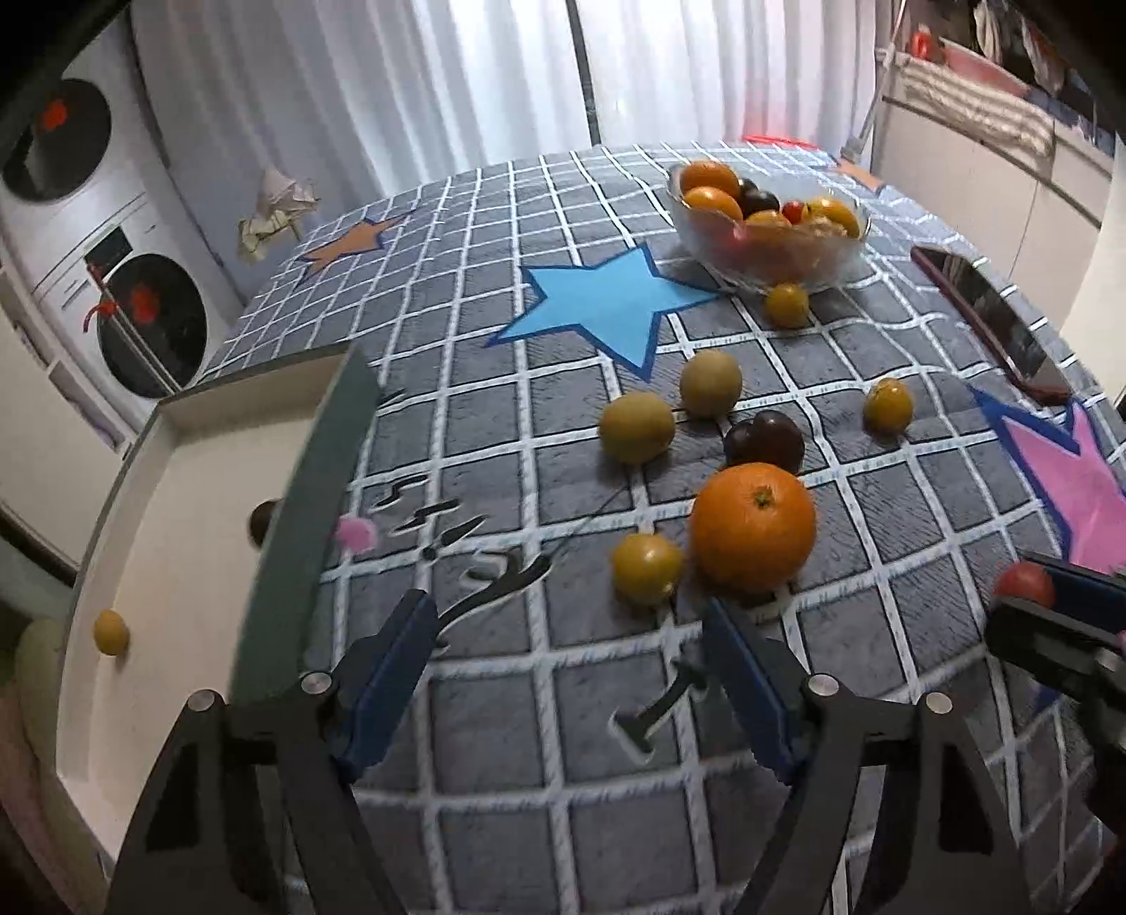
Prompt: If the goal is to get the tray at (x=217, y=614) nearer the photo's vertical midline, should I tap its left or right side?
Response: left

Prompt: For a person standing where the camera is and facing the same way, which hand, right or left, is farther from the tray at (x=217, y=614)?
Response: right

